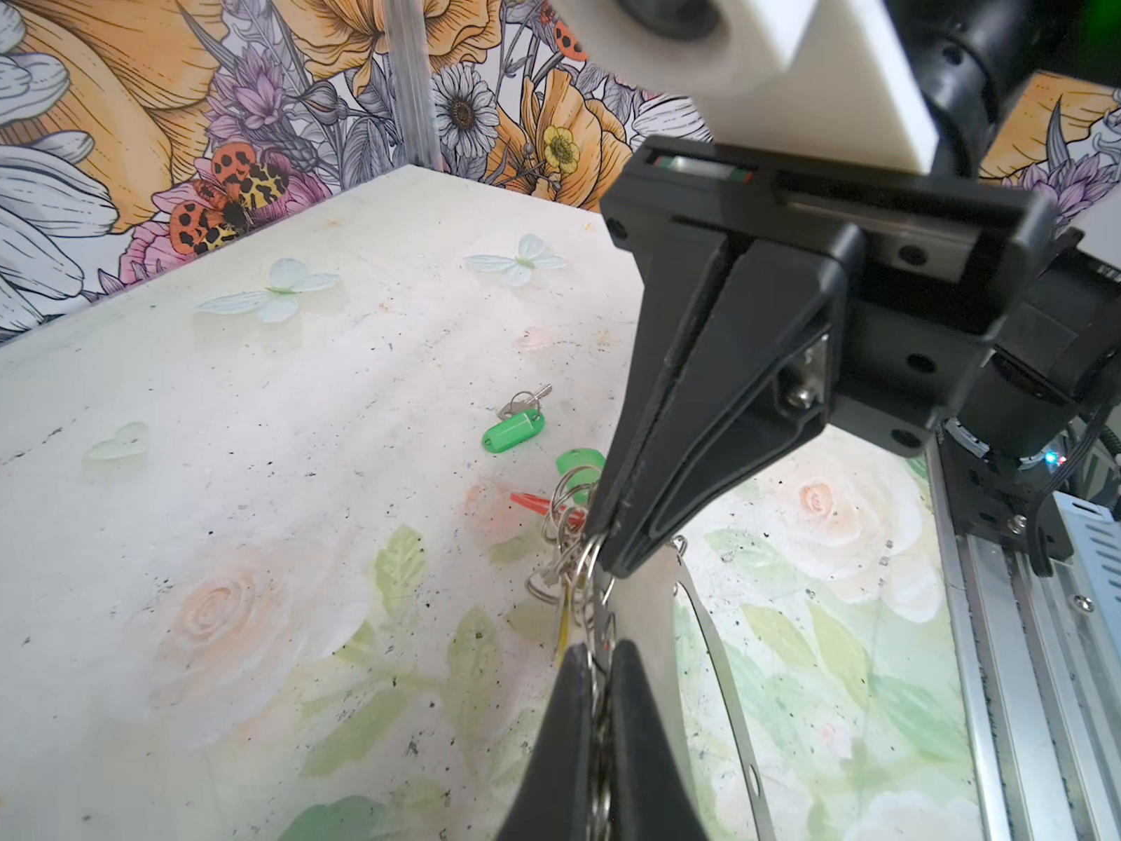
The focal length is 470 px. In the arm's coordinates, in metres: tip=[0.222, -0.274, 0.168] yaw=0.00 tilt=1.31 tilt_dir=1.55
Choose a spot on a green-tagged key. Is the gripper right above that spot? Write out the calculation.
Green-tagged key: at (523, 425)
Going straight down, the gripper lands at: (575, 834)
Gap right in the image ≈ -0.046 m
Gap up in the image ≈ 0.220 m
Image right, in the arm's axes = (cos(yaw), sin(yaw)) = (cos(0.00), sin(0.00)) = (1.000, 0.000)
Image up, in the arm's axes = (-sin(yaw), cos(yaw)) = (0.000, 1.000)
Move = gap right * image right + gap up * image up = -0.046 * (1.000, 0.000) + 0.220 * (0.000, 1.000) = (-0.046, 0.220) m
New position = tip + move = (0.222, -0.274) + (-0.046, 0.220) = (0.176, -0.054) m
Length of the move = sqrt((-0.046)^2 + 0.220^2) = 0.225 m
Lined up (within 0.02 m)? 0.225 >= 0.02, so no
